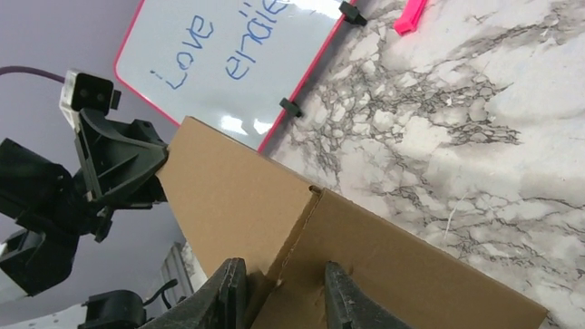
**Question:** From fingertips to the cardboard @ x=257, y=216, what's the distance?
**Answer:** 2.6 centimetres.

